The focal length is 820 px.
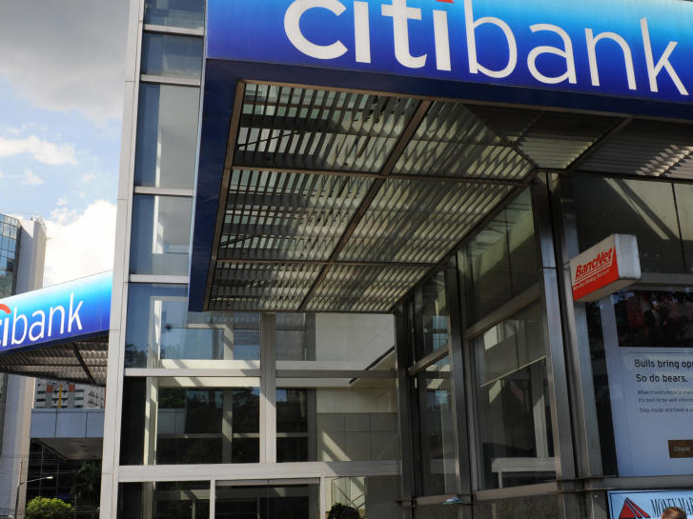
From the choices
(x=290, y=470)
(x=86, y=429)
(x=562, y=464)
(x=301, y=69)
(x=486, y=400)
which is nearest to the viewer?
(x=301, y=69)

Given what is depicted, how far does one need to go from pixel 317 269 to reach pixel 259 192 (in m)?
3.22

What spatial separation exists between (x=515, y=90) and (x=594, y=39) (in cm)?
98

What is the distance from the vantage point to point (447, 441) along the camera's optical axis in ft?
42.3

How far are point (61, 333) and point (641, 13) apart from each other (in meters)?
15.0

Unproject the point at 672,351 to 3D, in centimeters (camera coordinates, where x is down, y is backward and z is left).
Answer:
(107, -939, -378)

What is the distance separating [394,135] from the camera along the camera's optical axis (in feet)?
27.5

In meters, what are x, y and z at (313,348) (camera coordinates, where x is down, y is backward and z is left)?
(1.69, -15.71, 0.63)

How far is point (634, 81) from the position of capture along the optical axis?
24.4 ft

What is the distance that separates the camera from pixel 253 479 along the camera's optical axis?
47.3ft

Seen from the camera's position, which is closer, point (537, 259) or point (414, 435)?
point (537, 259)

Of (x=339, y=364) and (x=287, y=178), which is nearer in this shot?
(x=287, y=178)

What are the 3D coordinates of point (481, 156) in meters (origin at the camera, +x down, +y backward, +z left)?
(-1.12, -8.99, -1.48)

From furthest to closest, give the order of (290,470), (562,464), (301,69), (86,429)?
(86,429)
(290,470)
(562,464)
(301,69)

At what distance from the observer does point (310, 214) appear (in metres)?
10.6

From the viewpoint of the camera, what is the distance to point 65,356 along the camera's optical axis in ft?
71.1

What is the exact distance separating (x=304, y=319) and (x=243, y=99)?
8.68 meters

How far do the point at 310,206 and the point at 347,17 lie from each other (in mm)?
3627

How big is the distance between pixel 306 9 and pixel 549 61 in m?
2.18

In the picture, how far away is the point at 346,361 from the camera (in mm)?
15740

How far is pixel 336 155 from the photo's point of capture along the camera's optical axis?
886cm

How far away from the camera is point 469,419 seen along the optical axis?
11.9 m

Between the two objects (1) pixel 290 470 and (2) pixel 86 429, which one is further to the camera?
(2) pixel 86 429
